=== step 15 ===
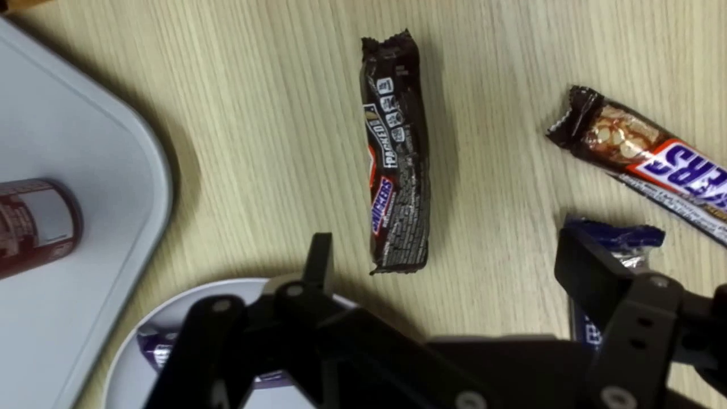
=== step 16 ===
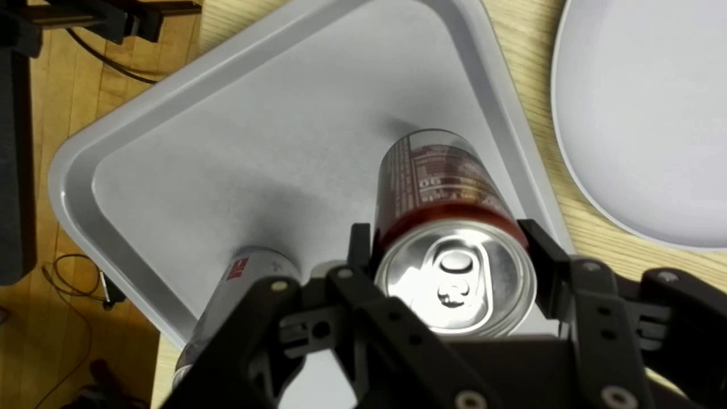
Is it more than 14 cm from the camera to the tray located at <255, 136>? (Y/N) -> Y
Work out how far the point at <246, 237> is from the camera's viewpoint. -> 30.3 cm
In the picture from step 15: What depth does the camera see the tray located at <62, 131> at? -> 27.2 cm
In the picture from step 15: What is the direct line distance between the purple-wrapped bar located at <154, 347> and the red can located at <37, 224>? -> 10.2 cm
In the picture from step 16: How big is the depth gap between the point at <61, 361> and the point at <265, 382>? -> 129.5 cm
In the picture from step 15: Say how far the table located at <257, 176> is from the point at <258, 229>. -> 3.3 cm
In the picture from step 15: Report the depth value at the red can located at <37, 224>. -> 24.9 cm
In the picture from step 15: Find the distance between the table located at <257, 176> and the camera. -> 25.4 cm
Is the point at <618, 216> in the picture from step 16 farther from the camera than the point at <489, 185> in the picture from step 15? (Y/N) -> Y
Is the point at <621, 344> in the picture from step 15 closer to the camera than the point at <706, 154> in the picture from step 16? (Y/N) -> Y
